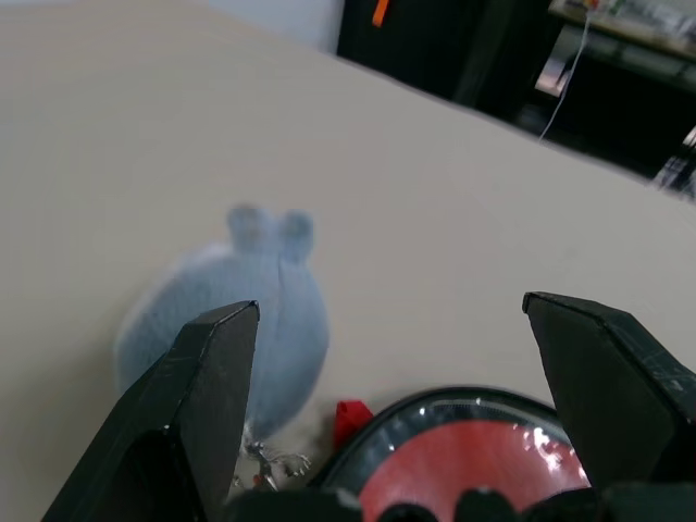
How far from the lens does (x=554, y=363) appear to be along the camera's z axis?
9.4 cm

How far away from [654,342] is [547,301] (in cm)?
2.7

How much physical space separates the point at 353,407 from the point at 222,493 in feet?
0.372

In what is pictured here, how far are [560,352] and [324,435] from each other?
0.393ft

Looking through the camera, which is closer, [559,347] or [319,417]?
[559,347]

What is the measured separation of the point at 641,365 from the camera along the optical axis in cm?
6.7

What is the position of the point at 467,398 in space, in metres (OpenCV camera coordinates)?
(0.053, 0.061, 0.195)

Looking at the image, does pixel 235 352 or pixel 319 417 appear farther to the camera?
pixel 319 417

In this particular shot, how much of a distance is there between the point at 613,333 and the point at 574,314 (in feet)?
0.037

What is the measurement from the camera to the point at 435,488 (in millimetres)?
165

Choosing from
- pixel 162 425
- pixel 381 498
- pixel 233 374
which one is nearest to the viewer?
pixel 162 425

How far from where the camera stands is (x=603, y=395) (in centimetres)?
7.5

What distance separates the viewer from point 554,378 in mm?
93

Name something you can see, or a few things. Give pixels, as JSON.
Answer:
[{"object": "grey-blue plush charm", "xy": [291, 326]}]

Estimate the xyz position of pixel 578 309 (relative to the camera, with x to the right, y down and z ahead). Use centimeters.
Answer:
(4.5, 0.9, 8.5)

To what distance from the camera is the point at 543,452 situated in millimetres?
187

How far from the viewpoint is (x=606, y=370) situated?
7.4 cm

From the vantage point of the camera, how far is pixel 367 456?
16.4 cm
